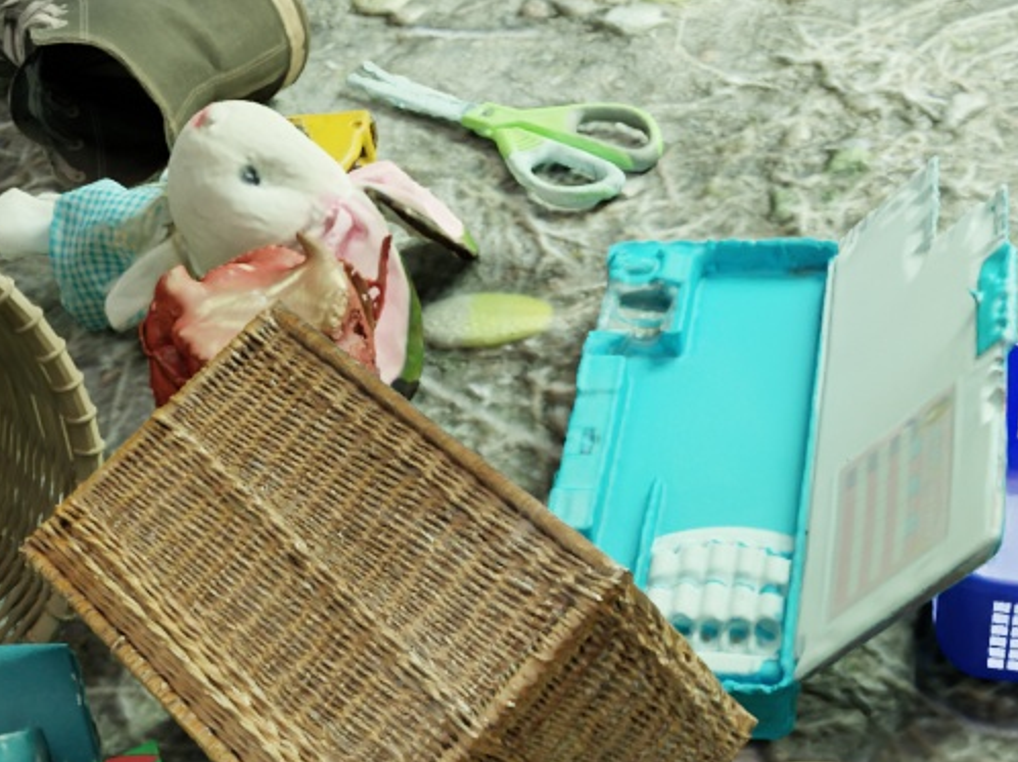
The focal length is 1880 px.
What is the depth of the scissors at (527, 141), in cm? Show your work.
Opposite edges: (347, 89), (663, 141)
Real size across the line of sight ≈ 14.7 cm
Size in the image = √((663 − 347)² + (141 − 89)²) = 320 px
Distance from the camera = focal length × real size ÷ size in the image = 1880 × 14.7 ÷ 320 = 86.4 cm
